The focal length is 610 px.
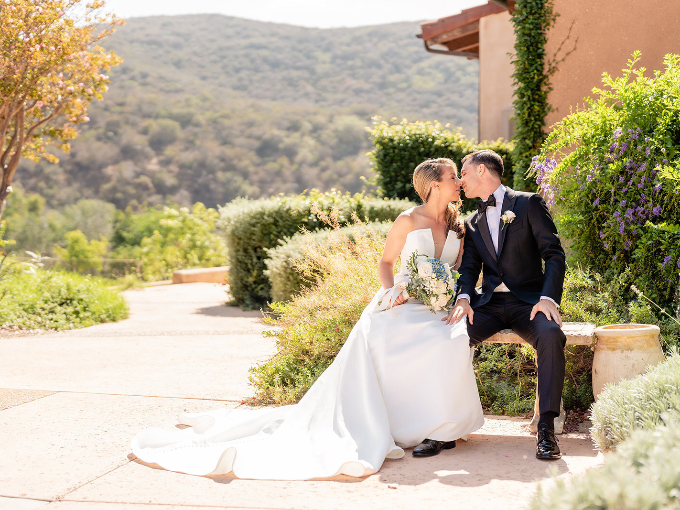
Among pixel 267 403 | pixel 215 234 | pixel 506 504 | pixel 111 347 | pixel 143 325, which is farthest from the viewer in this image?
pixel 215 234

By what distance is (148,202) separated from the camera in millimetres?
39841

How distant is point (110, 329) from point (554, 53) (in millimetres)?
7029

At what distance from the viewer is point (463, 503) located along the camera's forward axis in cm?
275

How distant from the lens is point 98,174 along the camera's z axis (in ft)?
131

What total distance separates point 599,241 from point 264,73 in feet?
192

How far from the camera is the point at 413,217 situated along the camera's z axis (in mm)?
4248

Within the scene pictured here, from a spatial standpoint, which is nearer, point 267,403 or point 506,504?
point 506,504

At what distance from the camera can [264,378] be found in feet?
16.1

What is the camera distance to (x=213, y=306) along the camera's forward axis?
10931mm

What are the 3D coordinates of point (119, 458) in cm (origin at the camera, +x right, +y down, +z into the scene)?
(-126, 116, 348)

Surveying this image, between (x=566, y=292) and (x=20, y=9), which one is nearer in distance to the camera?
(x=566, y=292)

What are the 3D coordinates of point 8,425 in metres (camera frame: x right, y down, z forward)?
(-2.22, 1.14, 4.10)

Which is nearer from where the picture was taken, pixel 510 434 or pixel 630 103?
pixel 510 434

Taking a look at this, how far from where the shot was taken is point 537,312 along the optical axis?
143 inches

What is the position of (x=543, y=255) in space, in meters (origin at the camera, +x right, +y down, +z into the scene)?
(1.28, 0.00, 3.86)

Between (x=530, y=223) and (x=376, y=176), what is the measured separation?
813 centimetres

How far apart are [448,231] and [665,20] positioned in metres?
4.56

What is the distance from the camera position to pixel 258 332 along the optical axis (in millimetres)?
8013

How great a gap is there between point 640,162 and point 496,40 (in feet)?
24.7

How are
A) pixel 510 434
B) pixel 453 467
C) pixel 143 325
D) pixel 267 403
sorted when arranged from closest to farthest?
1. pixel 453 467
2. pixel 510 434
3. pixel 267 403
4. pixel 143 325

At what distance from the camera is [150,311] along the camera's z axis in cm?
1033

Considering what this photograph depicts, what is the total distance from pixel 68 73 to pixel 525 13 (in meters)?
6.40
